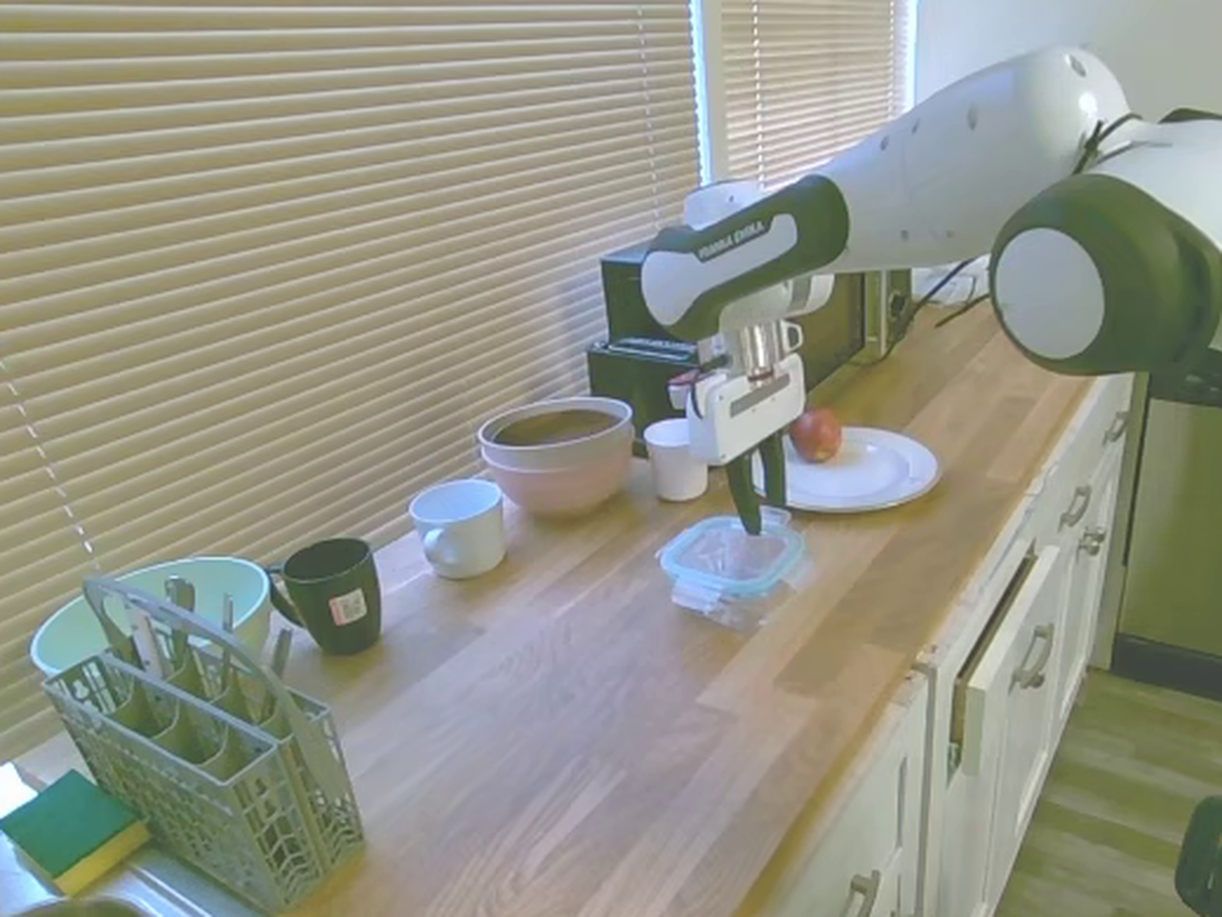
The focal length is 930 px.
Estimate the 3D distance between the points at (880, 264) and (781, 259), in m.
0.071
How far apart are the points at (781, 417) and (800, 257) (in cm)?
34.3
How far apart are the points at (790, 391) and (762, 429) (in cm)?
7.4
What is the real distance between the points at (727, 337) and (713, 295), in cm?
16.2
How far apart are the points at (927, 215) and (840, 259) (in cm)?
7.2
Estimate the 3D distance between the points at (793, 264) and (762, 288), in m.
0.046
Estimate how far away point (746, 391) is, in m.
0.929
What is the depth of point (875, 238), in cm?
63.0
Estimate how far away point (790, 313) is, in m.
0.833
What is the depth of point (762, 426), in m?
0.954
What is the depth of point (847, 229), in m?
0.632
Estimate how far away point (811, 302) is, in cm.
83.1
